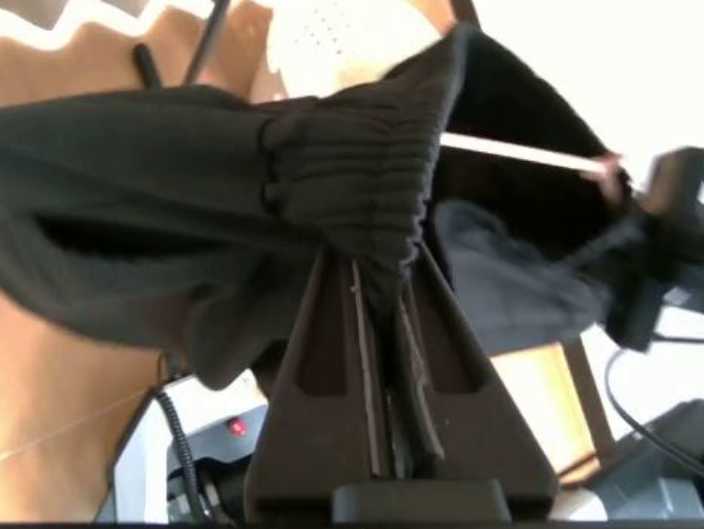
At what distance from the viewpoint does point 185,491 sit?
2.935 feet

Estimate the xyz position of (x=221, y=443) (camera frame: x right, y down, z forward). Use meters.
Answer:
(-0.240, 0.333, 0.908)

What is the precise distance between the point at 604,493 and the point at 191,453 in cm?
68.0

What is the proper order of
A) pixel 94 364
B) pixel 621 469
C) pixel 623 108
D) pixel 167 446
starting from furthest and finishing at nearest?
1. pixel 623 108
2. pixel 94 364
3. pixel 167 446
4. pixel 621 469

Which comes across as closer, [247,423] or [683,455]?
[683,455]

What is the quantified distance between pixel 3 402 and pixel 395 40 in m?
1.174

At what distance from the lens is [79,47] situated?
42.03 inches

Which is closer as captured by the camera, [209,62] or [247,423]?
[247,423]

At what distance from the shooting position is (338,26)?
1.207 meters

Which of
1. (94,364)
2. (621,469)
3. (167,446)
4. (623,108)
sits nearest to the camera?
(621,469)

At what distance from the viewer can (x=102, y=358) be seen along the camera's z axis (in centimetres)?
104.6

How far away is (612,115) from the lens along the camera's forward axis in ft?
4.160

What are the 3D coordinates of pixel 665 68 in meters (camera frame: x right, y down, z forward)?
(0.723, -0.450, 1.147)

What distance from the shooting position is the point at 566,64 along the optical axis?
1.323 metres

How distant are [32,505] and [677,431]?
3.693ft

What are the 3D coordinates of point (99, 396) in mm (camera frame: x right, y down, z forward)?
(-541, 283, 1038)

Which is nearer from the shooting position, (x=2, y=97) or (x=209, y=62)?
(x=2, y=97)

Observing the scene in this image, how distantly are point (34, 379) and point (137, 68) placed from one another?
719 mm

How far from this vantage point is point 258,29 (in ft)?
4.145

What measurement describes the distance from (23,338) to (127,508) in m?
0.420

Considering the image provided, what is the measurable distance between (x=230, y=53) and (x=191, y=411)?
867mm

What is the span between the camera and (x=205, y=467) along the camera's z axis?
92.6cm

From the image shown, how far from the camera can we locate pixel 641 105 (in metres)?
1.210
